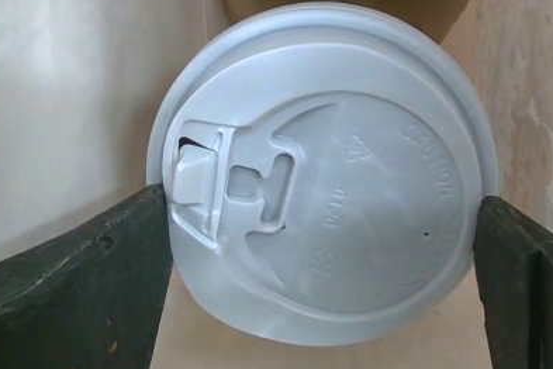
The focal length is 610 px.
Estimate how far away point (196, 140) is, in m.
0.13
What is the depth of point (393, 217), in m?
0.14
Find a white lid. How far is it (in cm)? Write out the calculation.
Pixel: (321, 159)
Edges: (271, 12), (380, 335)
Size in the image = √((380 - 271)² + (335 - 12)²) = 341 px
Real size ≈ 8.3 cm
Distance from the camera = focal length · real size / size in the image = 610 · 8.3 / 341 = 14.8 cm
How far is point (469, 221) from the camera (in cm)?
14.3
